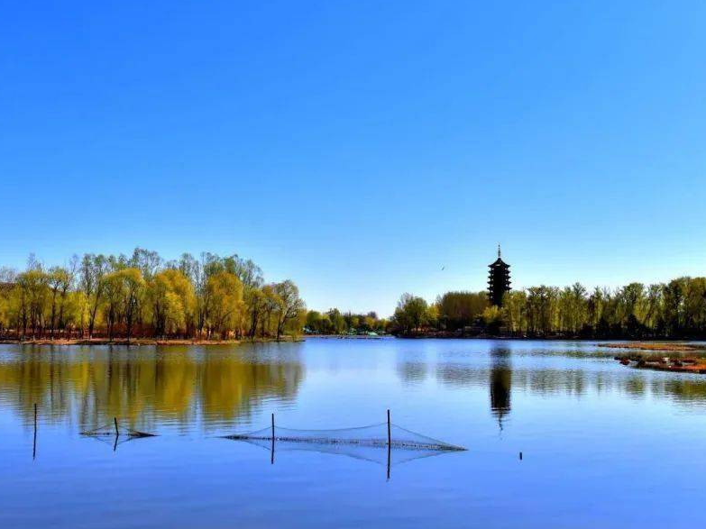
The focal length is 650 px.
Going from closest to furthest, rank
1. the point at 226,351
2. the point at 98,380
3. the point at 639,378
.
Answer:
the point at 98,380 → the point at 639,378 → the point at 226,351

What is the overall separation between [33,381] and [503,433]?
29603 mm

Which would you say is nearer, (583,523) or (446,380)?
(583,523)

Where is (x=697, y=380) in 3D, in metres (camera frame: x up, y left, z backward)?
(-8.20, -24.20, -46.20)

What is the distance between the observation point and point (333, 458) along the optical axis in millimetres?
20303

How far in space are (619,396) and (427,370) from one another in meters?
21.1

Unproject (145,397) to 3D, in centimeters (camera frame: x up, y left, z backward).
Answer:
(-704, 1094, -3364)

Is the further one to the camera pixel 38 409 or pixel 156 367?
pixel 156 367

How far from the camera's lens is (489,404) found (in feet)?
114

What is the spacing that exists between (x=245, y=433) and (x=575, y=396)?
22.6m

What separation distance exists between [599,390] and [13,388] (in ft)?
116

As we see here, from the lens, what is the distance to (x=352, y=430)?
78.6 feet

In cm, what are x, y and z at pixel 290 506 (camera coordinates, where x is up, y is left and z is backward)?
(-573, 147, -1512)

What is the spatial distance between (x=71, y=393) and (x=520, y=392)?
26.3 m

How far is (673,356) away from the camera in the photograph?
2857 inches

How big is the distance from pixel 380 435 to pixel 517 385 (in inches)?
908

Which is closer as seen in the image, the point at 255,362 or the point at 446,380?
the point at 446,380

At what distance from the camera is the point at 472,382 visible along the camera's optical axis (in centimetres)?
4633

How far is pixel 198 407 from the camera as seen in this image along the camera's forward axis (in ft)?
99.3

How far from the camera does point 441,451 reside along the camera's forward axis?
70.9 ft

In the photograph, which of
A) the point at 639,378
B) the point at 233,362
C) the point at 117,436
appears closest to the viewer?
the point at 117,436

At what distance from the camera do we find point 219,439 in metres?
22.7

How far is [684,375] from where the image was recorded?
49883 mm
